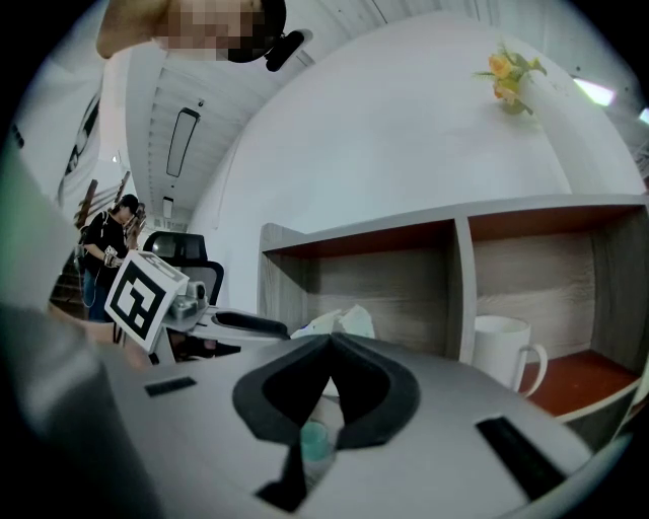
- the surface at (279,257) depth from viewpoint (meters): 0.314
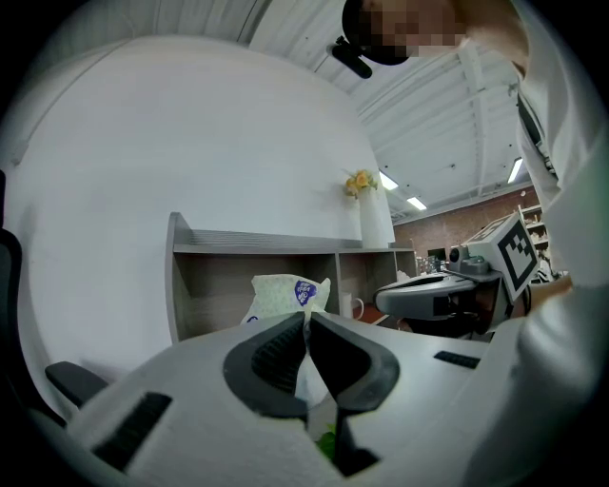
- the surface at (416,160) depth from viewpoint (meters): 1.966
